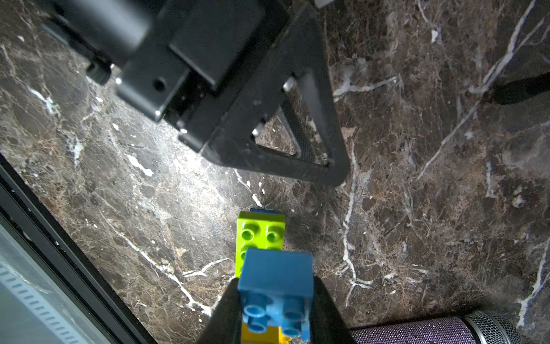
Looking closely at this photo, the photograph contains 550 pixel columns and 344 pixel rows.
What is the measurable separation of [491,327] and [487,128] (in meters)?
0.24

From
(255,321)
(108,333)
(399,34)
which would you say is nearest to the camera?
(255,321)

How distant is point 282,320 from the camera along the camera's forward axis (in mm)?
85

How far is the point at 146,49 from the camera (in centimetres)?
6.8

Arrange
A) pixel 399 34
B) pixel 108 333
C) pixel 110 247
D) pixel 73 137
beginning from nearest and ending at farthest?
pixel 399 34 → pixel 73 137 → pixel 110 247 → pixel 108 333

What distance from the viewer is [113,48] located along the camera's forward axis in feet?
0.24

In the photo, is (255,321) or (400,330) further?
(400,330)

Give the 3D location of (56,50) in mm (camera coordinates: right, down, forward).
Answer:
(-199, -108, 177)

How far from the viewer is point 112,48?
0.236 ft

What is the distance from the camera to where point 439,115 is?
0.19 m

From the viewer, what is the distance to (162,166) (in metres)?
0.21

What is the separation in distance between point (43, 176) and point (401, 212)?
1.375 ft

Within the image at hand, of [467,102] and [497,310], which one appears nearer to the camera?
[467,102]

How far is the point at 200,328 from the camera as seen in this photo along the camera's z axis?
0.31m

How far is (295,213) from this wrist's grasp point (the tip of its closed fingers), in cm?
14.1

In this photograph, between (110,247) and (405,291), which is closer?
(110,247)

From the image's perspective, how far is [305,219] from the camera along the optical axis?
23.6cm

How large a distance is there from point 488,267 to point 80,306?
587mm

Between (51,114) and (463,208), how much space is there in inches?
18.28

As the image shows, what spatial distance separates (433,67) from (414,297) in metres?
0.28

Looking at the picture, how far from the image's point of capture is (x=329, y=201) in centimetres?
22.8

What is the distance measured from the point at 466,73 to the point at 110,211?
15.96 inches

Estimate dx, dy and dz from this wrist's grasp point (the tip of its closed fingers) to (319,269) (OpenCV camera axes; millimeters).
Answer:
(64, 66, 168)

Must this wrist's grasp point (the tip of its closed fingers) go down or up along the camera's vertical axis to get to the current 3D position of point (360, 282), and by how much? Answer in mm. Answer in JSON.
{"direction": "down", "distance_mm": 87}

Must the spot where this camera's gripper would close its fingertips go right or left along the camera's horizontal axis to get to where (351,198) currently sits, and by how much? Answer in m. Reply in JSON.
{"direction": "right", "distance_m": 0.092}

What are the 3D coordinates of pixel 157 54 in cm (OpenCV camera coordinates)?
(-4.2, -4.1, 7.0)

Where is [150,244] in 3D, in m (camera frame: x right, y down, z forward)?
(-0.158, 0.082, 0.251)
